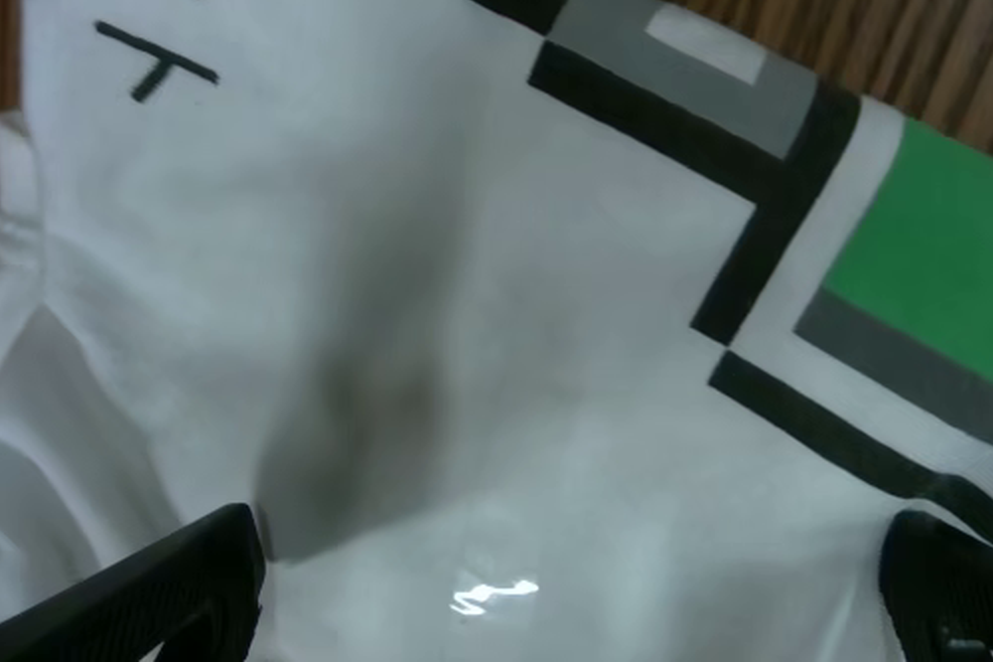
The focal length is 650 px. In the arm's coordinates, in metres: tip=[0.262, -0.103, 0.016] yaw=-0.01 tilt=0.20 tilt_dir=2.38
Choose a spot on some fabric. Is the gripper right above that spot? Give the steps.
Fabric: at (443, 285)
Going straight down, the gripper lands at: (587, 526)
Error right in the picture ~ -0.021 m
Error up in the picture ~ 0.036 m
Picture right, in the arm's axes = (cos(yaw), sin(yaw)) = (cos(-0.01), sin(-0.01)) = (1.000, -0.010)
Picture up, in the arm's axes = (-sin(yaw), cos(yaw)) = (0.010, 1.000)
Move = error right * picture right + error up * picture up = -0.021 * (1.000, -0.010) + 0.036 * (0.010, 1.000) = (-0.021, 0.036) m
Target = tip + move = (0.262, -0.103) + (-0.021, 0.036) = (0.241, -0.067) m
Length of the move = sqrt((-0.021)**2 + 0.036**2) = 0.042 m
Lined up (within 0.02 m)? 0.042 >= 0.02, so no
